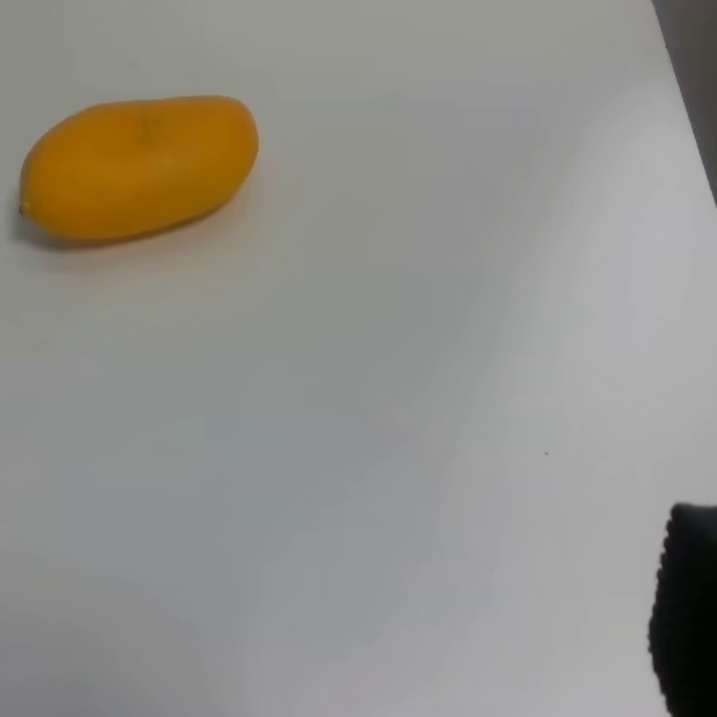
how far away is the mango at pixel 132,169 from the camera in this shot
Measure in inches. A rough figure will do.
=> 18 in or so.
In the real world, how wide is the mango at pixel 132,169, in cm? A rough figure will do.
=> It's about 7 cm across.
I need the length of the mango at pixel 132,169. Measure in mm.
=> Somewhere around 114 mm.
